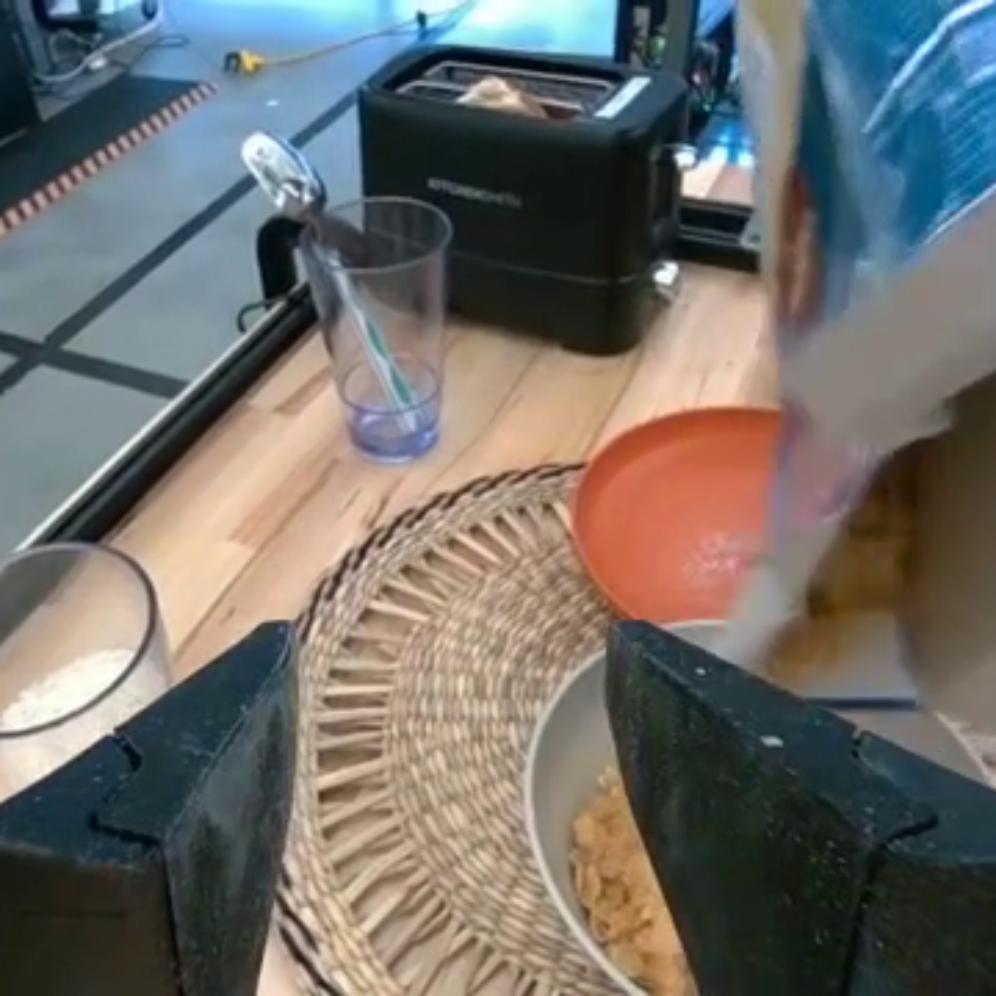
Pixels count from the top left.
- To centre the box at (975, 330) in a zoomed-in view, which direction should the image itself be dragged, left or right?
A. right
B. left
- B
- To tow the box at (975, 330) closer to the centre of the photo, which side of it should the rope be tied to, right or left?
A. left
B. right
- A
